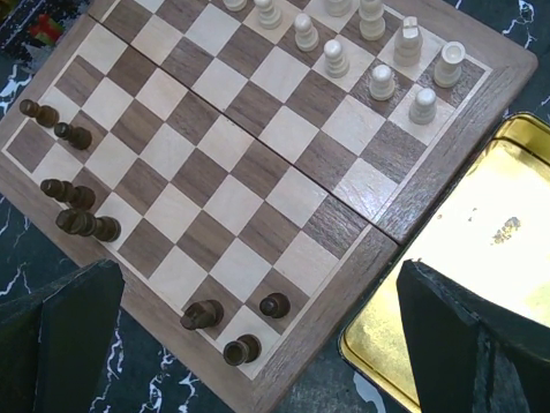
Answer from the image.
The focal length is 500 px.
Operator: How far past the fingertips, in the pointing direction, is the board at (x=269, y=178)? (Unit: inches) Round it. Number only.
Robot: 6
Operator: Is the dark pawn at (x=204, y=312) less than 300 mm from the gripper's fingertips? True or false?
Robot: True
